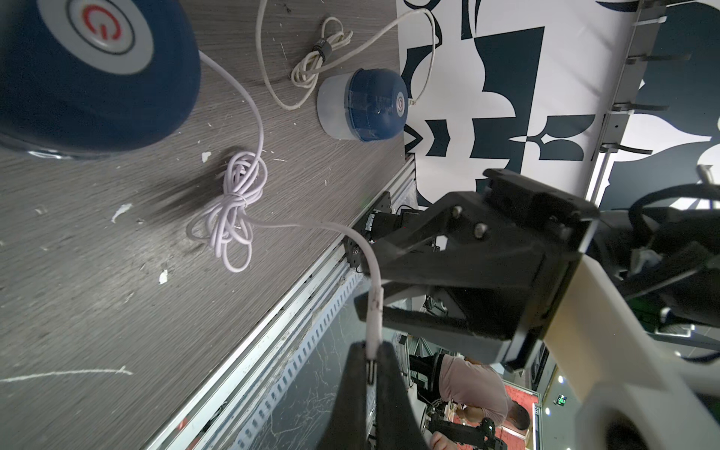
- How much farther from the viewer is pixel (306,85) than pixel (93,422)? Report lengths in centimeters. Tell me briefly.
- Pixel (306,85) sits 14.6 cm further back.
- Looking at this photo, what's the depth of the plug located at (375,312)? Report lengths in centimeters. Tell me briefly.
- It's roughly 9.6 cm from the lens.
- Does pixel (385,366) appear deeper in the image than pixel (509,21)?
- No.
- Compared to pixel (273,198), how much farther from the lens is pixel (634,179)? Report lengths in centimeters. Tell me briefly.
- by 23.6 cm
